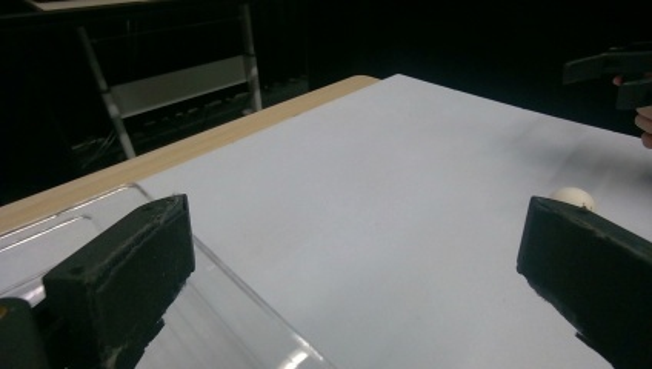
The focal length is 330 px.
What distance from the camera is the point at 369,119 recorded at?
0.53 meters

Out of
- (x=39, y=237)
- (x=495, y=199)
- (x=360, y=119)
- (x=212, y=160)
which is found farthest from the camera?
(x=360, y=119)

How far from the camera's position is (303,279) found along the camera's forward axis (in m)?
0.28

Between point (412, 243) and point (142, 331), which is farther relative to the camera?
point (412, 243)

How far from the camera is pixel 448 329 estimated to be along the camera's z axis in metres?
0.25

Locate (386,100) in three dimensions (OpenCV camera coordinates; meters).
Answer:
(0.105, -0.146, 0.579)

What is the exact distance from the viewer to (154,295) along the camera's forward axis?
0.222ft

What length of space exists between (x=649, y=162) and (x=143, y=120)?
207.5cm

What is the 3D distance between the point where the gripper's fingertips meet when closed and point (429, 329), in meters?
0.18

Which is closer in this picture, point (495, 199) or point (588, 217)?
point (588, 217)

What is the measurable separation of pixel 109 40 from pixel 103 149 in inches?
20.82

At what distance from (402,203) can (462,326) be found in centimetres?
14.4

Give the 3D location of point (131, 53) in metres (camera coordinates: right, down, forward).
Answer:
(-0.899, -0.609, 1.530)

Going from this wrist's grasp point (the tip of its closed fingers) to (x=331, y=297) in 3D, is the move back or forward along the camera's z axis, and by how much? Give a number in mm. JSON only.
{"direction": "forward", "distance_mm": 156}

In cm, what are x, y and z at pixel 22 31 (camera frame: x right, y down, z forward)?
(-75.1, -37.9, 82.2)

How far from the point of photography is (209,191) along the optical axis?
0.38m

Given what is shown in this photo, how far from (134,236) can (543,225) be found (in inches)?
3.51

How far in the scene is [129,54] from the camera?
5.002ft

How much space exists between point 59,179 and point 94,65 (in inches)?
19.34

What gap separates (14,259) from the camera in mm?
256

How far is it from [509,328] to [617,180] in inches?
10.90

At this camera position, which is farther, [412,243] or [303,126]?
[303,126]

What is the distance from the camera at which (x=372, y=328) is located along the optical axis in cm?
24.8

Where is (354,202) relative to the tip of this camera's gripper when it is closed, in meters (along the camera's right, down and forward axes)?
(0.021, 0.012, 0.253)

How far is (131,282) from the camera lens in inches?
2.38

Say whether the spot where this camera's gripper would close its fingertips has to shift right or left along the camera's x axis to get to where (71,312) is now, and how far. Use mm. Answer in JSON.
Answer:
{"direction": "left", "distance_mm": 49}

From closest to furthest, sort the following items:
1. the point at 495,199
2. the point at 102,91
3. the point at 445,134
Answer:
the point at 495,199
the point at 445,134
the point at 102,91
